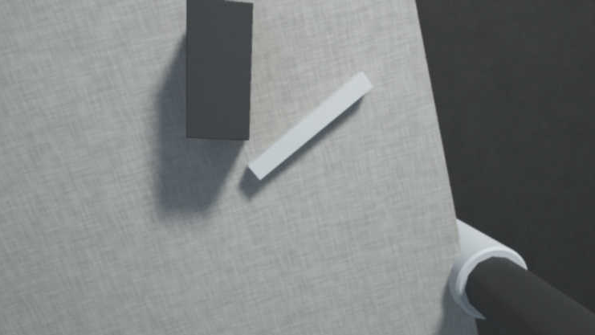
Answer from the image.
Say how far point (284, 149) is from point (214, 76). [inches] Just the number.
4.0

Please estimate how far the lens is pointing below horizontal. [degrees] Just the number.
79

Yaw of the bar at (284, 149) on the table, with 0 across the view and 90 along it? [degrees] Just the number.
39

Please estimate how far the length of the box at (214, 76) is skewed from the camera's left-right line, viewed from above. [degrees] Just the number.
87

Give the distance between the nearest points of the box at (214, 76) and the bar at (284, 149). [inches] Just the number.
0.9

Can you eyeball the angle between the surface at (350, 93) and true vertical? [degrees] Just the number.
90

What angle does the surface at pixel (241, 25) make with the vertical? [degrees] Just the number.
90

